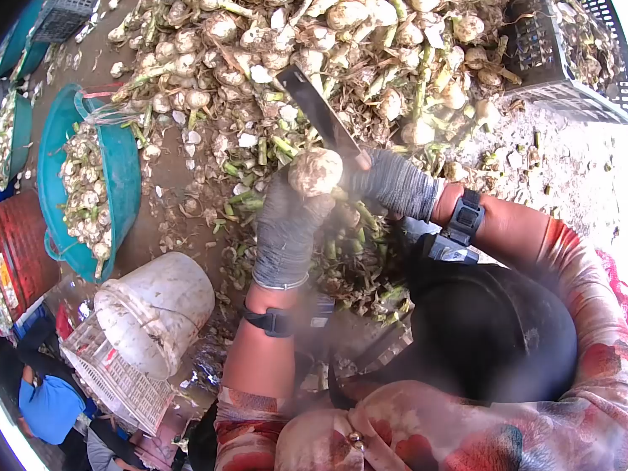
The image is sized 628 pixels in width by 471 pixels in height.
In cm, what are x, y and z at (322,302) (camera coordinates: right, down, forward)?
(0.9, 8.0, 30.4)

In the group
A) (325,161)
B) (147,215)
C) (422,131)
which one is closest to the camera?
(325,161)

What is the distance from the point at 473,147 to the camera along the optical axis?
43.8cm

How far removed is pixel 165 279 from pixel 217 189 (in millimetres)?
241

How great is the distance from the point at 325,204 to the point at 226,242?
1.293 feet

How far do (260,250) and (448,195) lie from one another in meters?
0.221

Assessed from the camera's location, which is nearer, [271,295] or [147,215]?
[271,295]

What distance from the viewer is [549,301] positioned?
0.435 feet

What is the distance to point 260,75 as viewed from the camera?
366 mm

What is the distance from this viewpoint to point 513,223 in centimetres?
23.0

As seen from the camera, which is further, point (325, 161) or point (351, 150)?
point (351, 150)

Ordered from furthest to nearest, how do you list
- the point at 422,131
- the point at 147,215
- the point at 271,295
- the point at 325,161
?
the point at 147,215
the point at 422,131
the point at 271,295
the point at 325,161

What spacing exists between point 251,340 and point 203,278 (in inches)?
15.98

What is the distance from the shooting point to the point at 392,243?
1.707ft

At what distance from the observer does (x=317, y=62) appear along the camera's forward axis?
0.342 meters

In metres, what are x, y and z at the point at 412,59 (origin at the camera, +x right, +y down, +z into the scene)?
(0.138, -0.262, 0.296)

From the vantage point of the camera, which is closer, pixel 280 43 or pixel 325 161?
pixel 325 161

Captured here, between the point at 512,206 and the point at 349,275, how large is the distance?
37.2 centimetres

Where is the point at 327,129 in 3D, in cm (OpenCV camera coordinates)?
(1.5, -12.9, 29.7)

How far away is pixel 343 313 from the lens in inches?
25.15

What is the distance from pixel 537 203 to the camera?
448 mm

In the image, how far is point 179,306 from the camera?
1.659ft

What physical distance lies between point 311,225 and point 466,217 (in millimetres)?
173
